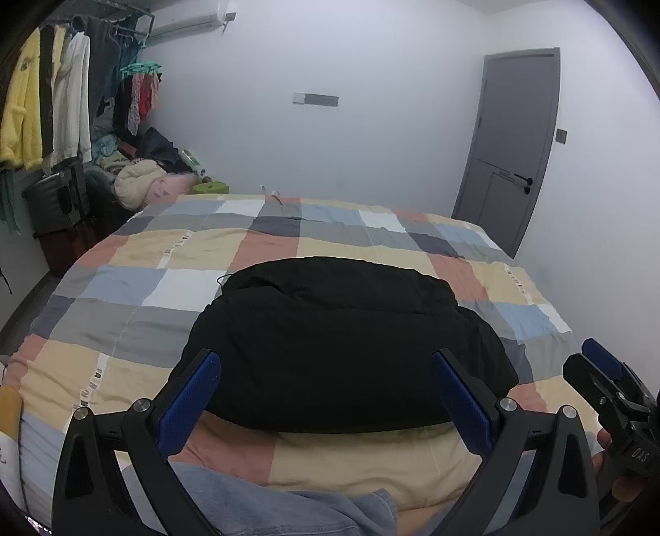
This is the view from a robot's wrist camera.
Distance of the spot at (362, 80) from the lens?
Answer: roughly 150.8 centimetres
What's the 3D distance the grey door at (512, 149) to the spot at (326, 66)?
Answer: roughly 150.5 centimetres
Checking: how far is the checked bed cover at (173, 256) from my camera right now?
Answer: roughly 67.8 centimetres
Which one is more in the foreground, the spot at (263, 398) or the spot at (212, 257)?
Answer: the spot at (263, 398)
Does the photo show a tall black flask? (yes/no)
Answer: no
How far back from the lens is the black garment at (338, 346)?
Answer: roughly 32.4 centimetres
